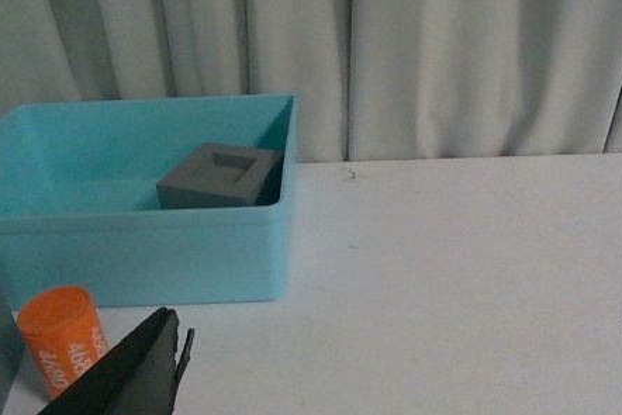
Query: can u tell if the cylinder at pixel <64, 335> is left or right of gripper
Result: left
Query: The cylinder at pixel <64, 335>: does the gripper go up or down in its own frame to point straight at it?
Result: down
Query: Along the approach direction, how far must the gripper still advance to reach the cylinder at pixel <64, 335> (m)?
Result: 0.183 metres
